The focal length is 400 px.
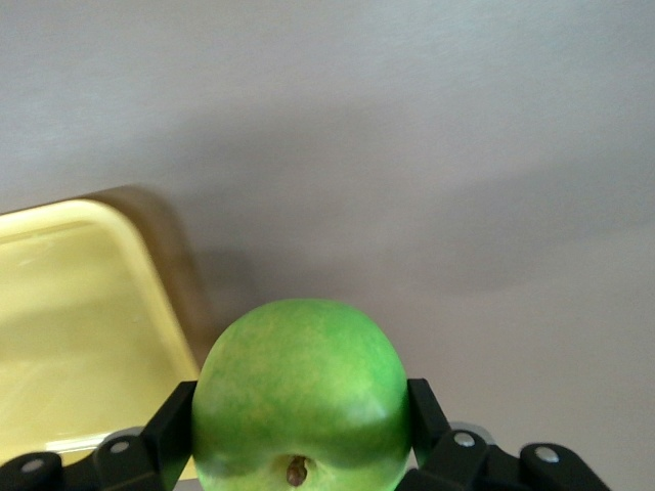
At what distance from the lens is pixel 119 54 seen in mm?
248

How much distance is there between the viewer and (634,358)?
324 millimetres

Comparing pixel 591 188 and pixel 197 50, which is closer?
pixel 197 50

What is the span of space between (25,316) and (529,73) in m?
0.421

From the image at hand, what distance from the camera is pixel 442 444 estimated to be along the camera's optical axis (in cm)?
10.6

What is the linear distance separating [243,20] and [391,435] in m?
0.238

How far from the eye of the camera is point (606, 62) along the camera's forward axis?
9.44 inches

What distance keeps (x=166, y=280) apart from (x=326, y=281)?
0.127m

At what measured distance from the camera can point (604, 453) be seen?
14.43 inches

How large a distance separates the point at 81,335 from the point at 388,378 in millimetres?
303

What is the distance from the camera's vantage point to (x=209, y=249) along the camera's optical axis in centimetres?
29.9

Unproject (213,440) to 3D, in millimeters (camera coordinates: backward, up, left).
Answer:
(-125, -62, 37)

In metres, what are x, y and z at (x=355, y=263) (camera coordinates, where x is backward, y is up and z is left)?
(-0.299, -0.012, -0.019)

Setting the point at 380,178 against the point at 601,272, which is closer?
the point at 380,178

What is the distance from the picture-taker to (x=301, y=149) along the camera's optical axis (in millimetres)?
268

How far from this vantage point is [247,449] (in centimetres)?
12.2

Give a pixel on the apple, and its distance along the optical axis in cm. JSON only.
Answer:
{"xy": [297, 377], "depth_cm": 12.5}

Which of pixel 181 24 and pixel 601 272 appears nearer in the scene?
pixel 181 24
